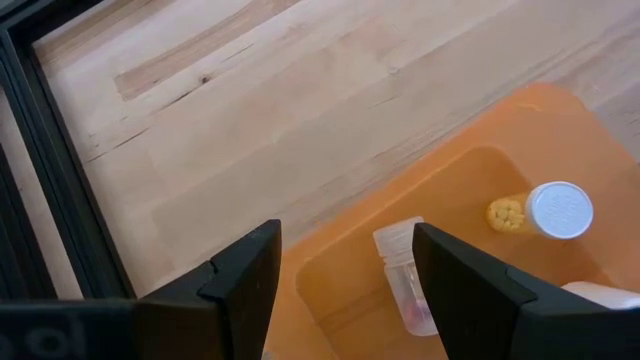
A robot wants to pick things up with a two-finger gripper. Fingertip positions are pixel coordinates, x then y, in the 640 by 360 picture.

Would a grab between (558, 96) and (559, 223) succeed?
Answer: No

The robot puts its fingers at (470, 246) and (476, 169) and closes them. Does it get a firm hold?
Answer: No

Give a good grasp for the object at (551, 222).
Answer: [[517, 171], [534, 260]]

